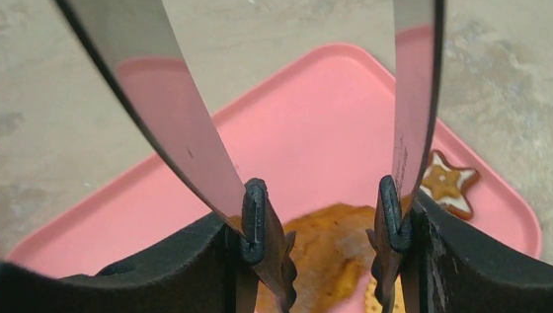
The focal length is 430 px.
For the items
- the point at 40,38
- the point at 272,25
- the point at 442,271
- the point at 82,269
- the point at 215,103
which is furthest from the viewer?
the point at 40,38

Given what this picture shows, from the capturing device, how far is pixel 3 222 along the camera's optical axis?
13.55 inches

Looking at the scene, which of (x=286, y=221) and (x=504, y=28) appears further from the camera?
(x=504, y=28)

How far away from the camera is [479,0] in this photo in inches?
13.45

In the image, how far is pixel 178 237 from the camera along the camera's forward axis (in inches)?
3.80

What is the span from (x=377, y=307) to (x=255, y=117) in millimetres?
164

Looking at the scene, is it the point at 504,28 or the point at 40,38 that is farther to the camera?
the point at 40,38

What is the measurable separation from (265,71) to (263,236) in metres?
0.25

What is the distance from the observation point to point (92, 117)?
371mm

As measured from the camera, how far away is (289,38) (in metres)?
0.36

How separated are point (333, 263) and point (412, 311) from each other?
0.15 meters

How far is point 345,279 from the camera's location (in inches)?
10.19

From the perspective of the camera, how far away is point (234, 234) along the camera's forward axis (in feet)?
0.34

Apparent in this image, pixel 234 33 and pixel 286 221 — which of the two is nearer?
pixel 286 221

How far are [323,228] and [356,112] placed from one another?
9.8cm

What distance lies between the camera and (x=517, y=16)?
327 mm

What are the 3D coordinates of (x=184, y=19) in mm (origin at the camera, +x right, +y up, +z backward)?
(-83, 125, -400)

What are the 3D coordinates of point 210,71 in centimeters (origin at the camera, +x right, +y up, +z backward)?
(-5.4, 7.1, -36.7)

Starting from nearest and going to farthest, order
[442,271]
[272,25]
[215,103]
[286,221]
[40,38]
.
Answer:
1. [442,271]
2. [286,221]
3. [215,103]
4. [272,25]
5. [40,38]

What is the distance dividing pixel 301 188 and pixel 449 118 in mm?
120

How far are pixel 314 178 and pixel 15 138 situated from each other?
252mm

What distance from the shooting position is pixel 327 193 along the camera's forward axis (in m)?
0.29

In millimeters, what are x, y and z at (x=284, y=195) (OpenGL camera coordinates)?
(7, -27, -301)
